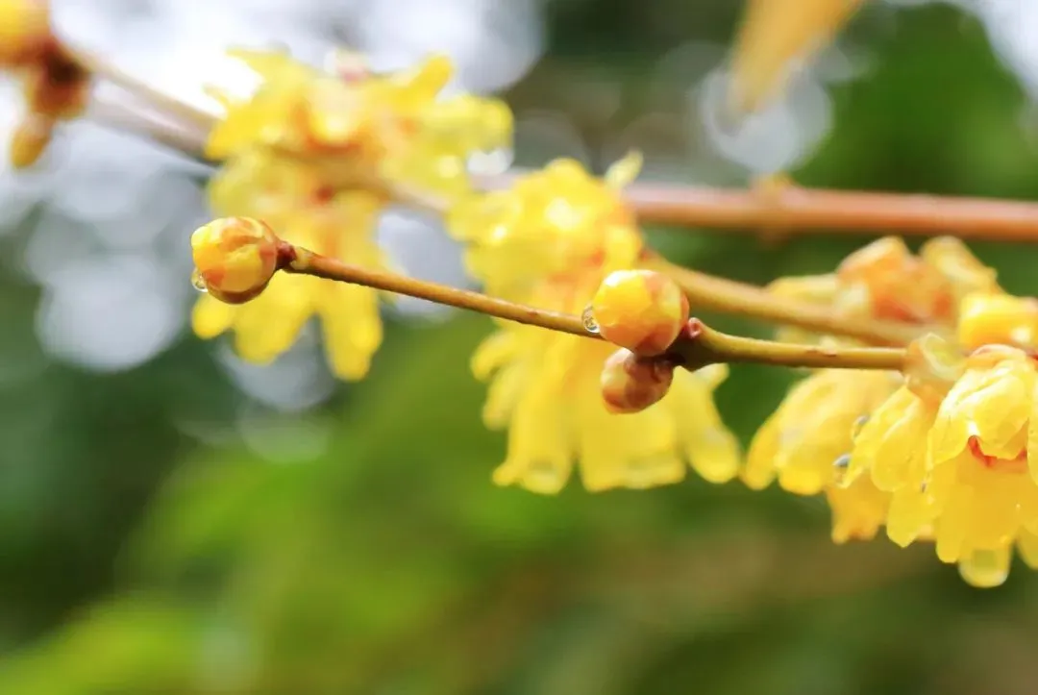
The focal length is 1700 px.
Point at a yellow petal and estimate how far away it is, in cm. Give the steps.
Pixel: (703, 429)
Opposite edges: (676, 373), (727, 481)
Apparent size = √((727 − 676)² + (481 − 373)²) = 119 px
Actual size ≈ 1.3 cm
Depth = focal length × actual size / apparent size = 1700 × 1.3 / 119 = 18.6 cm
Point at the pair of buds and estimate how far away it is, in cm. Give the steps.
Pixel: (637, 335)
Opposite edges: (633, 411), (641, 270)
Apparent size = √((641 − 633)² + (411 − 270)²) = 141 px
Actual size ≈ 1.1 cm
Depth = focal length × actual size / apparent size = 1700 × 1.1 / 141 = 13.3 cm
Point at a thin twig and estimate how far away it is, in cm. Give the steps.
Pixel: (683, 350)
Opposite edges: (284, 267), (896, 365)
Apparent size = √((896 − 284)² + (365 − 267)²) = 620 px
Actual size ≈ 4.9 cm
Depth = focal length × actual size / apparent size = 1700 × 4.9 / 620 = 13.4 cm
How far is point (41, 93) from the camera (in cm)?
20.9
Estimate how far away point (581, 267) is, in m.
0.182
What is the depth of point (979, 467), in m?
0.150
